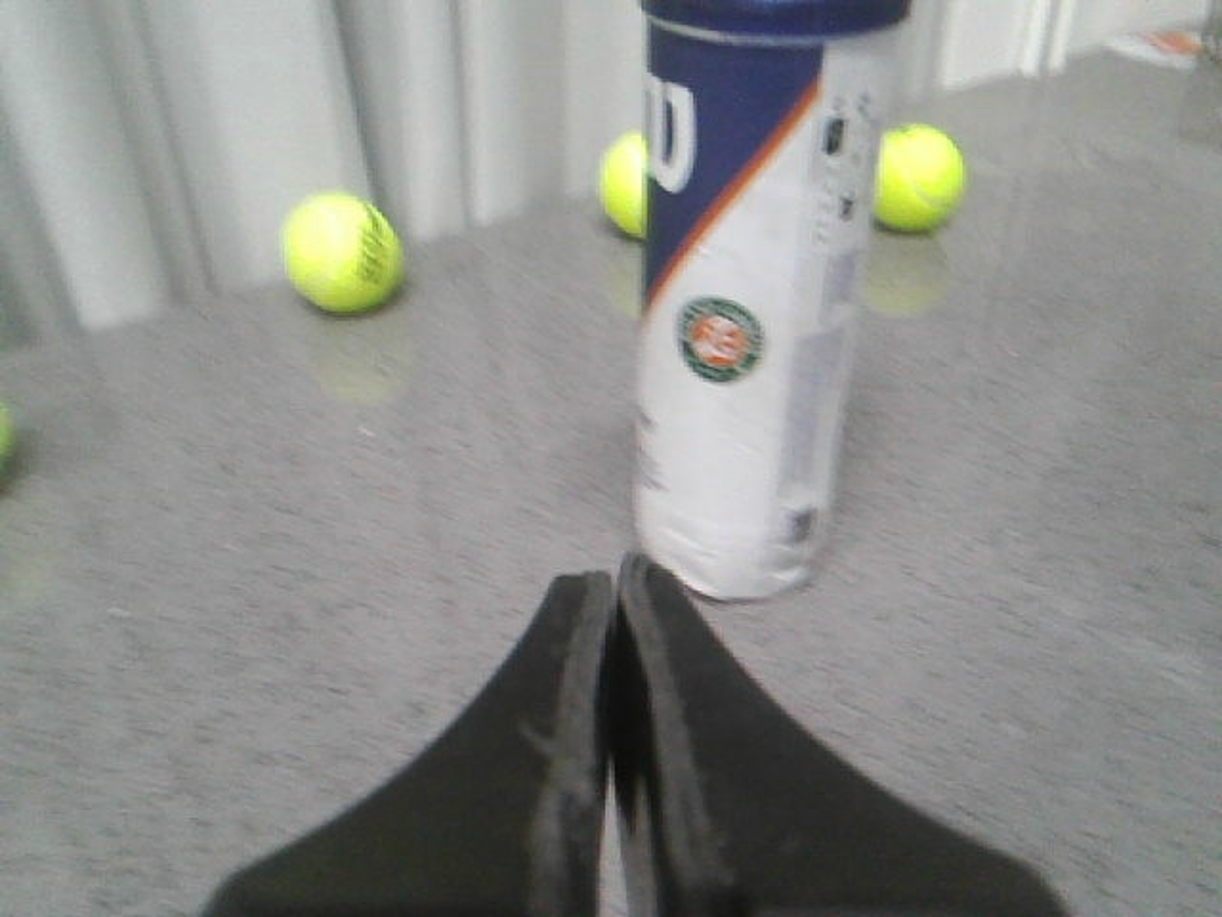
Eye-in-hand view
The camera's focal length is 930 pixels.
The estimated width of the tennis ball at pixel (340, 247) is 6.4 centimetres.
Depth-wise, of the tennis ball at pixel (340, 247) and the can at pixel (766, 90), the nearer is the can.
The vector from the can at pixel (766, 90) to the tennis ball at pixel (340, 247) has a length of 33.7 centimetres.
